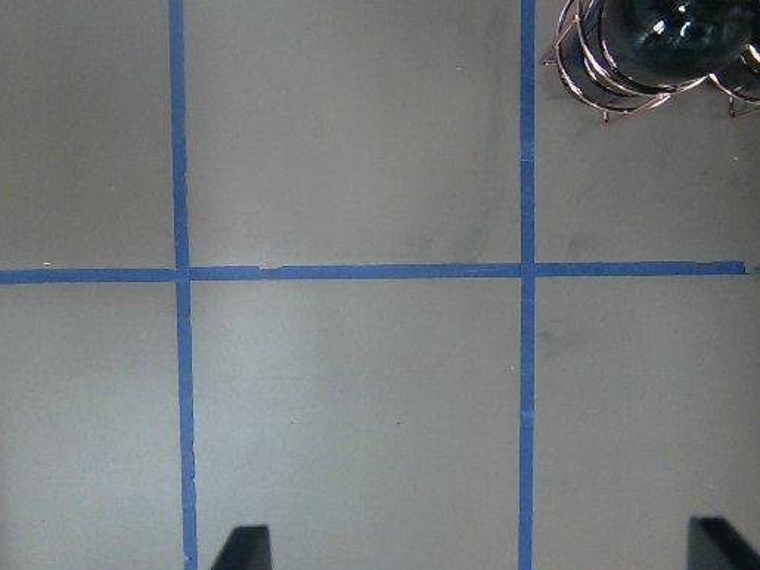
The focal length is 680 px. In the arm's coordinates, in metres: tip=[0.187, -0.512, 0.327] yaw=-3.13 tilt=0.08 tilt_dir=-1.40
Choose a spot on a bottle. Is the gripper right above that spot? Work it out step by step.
Bottle: pixel (686, 5)
Going straight down, the gripper lands at: (448, 357)
Gap right in the image ≈ 0.101 m
Gap up in the image ≈ 0.174 m
Image right, in the arm's axes = (cos(yaw), sin(yaw)) = (cos(-3.13), sin(-3.13)) = (-1.000, -0.012)
Image up, in the arm's axes = (-sin(yaw), cos(yaw)) = (0.012, -1.000)
Move = gap right × image right + gap up × image up = 0.101 × (-1.000, -0.012) + 0.174 × (0.012, -1.000) = (-0.099, -0.175) m
Target = tip + move = (0.187, -0.512) + (-0.099, -0.175) = (0.088, -0.687) m
Distance to move = √((-0.099)² + (-0.175)²) = 0.201 m
Lined up (within 0.02 m)? 0.201 ≥ 0.02, so no
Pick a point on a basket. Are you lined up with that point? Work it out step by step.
Basket: pixel (598, 77)
Going straight down, the gripper lands at: (448, 357)
Gap right in the image ≈ 0.086 m
Gap up in the image ≈ 0.170 m
Image right, in the arm's axes = (cos(yaw), sin(yaw)) = (cos(-3.13), sin(-3.13)) = (-1.000, -0.012)
Image up, in the arm's axes = (-sin(yaw), cos(yaw)) = (0.012, -1.000)
Move = gap right × image right + gap up × image up = 0.086 × (-1.000, -0.012) + 0.170 × (0.012, -1.000) = (-0.084, -0.171) m
Target = tip + move = (0.187, -0.512) + (-0.084, -0.171) = (0.103, -0.683) m
Distance to move = √((-0.084)² + (-0.171)²) = 0.191 m
Lined up (within 0.02 m)? 0.191 ≥ 0.02, so no
